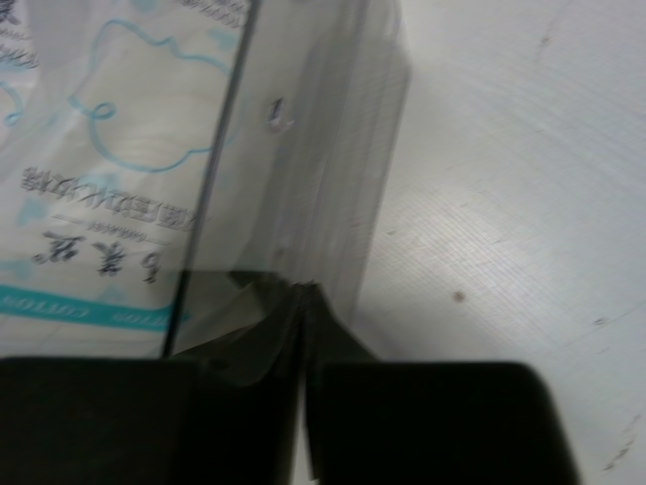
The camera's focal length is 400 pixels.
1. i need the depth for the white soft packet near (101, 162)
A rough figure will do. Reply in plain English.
The photo places the white soft packet near (101, 162) at a depth of 4 inches.
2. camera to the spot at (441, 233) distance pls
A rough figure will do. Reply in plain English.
Relative to the camera, the spot at (441, 233) sits at a depth of 9 inches.
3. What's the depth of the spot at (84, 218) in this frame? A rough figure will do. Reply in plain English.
In this image, the depth of the spot at (84, 218) is roughly 4 inches.
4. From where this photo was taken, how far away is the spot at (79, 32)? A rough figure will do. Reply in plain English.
Seen from the camera, the spot at (79, 32) lies at a depth of 5 inches.
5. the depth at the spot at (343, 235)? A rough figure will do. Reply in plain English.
The distance from the camera to the spot at (343, 235) is 10 inches.
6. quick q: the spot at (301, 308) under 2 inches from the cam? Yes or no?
No
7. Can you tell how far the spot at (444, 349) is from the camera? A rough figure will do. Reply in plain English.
From the lens, the spot at (444, 349) is about 9 inches away.
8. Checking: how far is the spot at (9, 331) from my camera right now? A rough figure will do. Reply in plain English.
From where the picture was taken, the spot at (9, 331) is about 4 inches away.
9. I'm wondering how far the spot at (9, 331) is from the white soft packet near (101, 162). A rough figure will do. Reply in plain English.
The 3D distance between the white soft packet near (101, 162) and the spot at (9, 331) comes to 2 inches.
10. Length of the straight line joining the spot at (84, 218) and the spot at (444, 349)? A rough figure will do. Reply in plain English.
As the crow flies, the spot at (84, 218) to the spot at (444, 349) is 8 inches.
